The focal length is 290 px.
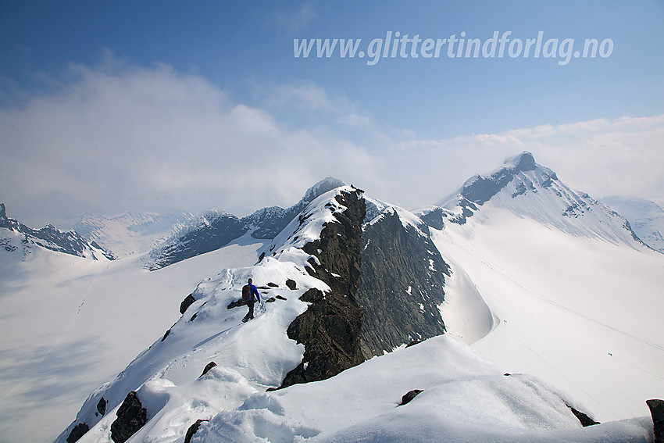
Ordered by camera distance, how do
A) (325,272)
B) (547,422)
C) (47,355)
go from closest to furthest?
(547,422) → (325,272) → (47,355)

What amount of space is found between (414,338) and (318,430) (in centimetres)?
7048

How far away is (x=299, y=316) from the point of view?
1405 centimetres

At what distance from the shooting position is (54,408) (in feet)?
115

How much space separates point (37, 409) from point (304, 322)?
44919 millimetres

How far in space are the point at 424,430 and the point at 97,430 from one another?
1253 cm

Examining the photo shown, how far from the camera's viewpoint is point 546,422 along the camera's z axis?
5.00 m

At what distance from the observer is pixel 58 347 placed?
48500 mm

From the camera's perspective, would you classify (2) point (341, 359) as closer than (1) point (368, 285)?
Yes

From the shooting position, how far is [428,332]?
238ft

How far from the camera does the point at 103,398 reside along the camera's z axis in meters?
14.6

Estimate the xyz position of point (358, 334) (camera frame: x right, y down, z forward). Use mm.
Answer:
(1645, 7119, 18172)

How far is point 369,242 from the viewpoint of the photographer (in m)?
77.5

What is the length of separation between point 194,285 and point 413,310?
182 ft

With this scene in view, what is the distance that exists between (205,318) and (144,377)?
3687mm

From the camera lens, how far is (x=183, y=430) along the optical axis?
7.53 m

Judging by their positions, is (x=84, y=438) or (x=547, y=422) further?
(x=84, y=438)

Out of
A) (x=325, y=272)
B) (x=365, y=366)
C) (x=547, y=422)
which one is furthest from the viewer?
(x=325, y=272)

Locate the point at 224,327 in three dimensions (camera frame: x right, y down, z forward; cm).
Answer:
(-513, 508, 1381)

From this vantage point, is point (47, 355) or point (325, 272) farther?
point (47, 355)

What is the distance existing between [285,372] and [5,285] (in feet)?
363

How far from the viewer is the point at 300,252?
2509cm

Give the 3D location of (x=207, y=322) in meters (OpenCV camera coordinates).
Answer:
(-6.48, 5.24, 15.04)
